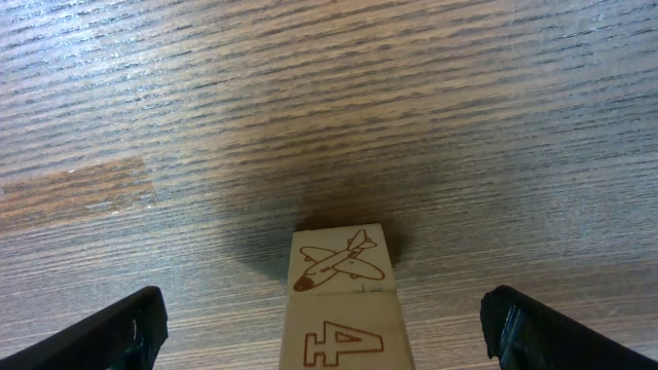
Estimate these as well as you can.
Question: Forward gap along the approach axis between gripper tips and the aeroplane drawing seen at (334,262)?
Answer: 0.009 m

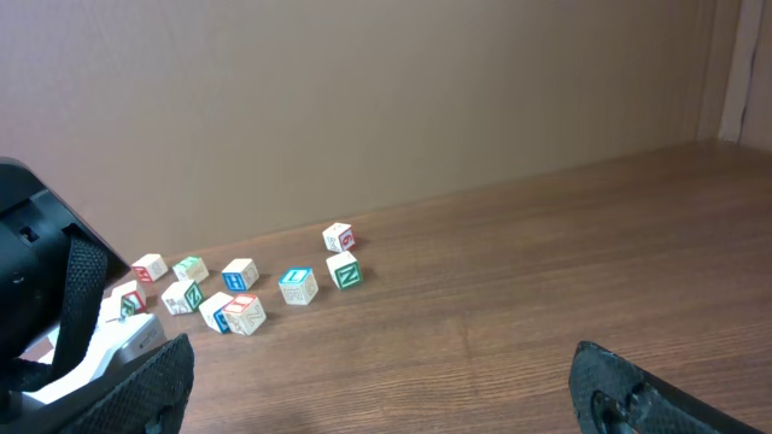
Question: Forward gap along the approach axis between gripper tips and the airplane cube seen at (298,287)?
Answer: 0.291 m

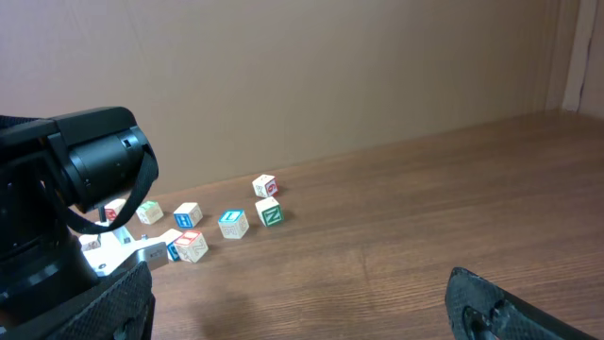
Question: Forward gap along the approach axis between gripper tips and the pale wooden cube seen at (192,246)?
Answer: 0.259 m

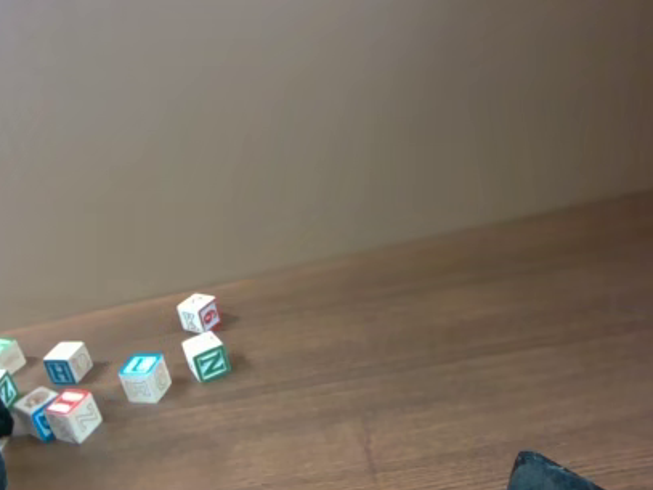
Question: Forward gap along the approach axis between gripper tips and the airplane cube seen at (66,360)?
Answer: 0.341 m

